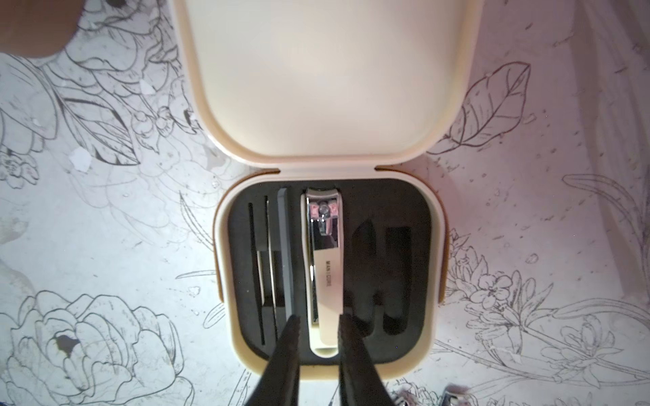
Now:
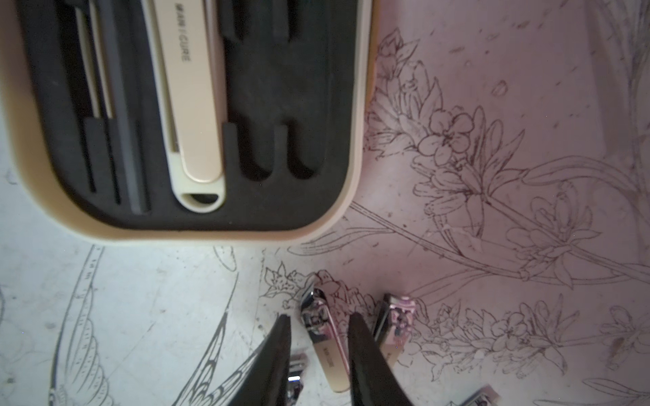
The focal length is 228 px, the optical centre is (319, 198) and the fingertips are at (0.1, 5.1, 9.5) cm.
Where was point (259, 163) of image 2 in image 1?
[359, 317]
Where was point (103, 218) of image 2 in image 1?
[267, 358]
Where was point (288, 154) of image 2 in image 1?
[383, 320]
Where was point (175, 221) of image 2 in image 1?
[310, 361]
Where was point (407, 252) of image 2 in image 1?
[462, 364]
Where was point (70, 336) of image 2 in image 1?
out of view
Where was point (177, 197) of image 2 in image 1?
[312, 350]
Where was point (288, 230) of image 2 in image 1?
[382, 364]
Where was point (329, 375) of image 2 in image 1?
out of view
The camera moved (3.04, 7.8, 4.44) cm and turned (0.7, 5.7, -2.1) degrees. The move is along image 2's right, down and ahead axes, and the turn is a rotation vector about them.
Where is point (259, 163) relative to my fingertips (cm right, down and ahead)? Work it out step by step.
Same point in image 1: (359, 317)
Lens distortion: small, but non-square pixels can throw off triangulation
Depth by eye ~ 8.5 cm
Right of the camera = (x - centre x) * depth / focal length = (259 - 319) * 8.5 / 228 = -2.2 cm
Down from the camera = (y - centre y) * depth / focal length = (163 - 198) * 8.5 / 228 = -1.3 cm
From the fingertips = (right, down, depth) - fingertips = (-2.2, -1.3, 8.5) - (0.1, 5.1, 9.5) = (-2.3, -6.4, -1.0) cm
If I closed now, would that point be between the fingertips? no
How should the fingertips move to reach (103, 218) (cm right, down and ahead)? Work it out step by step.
Same point in image 1: (267, 358)
Lens distortion: small, but non-square pixels can throw off triangulation
Depth by eye ~ 7.8 cm
Right of the camera = (x - centre x) * depth / focal length = (103 - 319) * 7.8 / 228 = -7.4 cm
Down from the camera = (y - centre y) * depth / focal length = (218 - 198) * 7.8 / 228 = 0.7 cm
From the fingertips = (right, down, depth) - fingertips = (-7.4, 0.7, 7.8) - (0.1, 5.1, 9.5) = (-7.5, -4.4, -1.7) cm
If I closed now, would that point be between the fingertips? no
